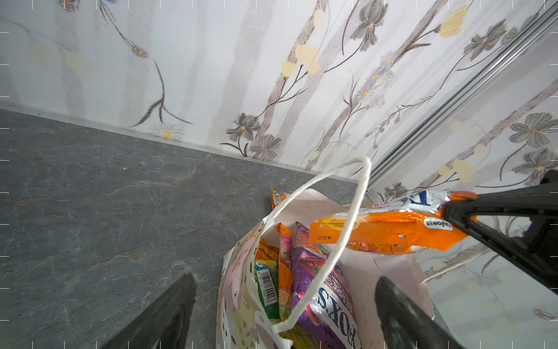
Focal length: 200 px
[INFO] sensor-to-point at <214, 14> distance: 380 mm.
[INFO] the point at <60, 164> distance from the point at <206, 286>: 327 mm.
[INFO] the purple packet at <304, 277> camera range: 234 mm.
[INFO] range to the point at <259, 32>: 424 mm.
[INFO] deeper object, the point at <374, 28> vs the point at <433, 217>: The point at <374, 28>.
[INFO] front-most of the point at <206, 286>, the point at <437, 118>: The point at <206, 286>.
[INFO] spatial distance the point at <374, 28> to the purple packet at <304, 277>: 564 mm.
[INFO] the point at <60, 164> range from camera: 344 mm.
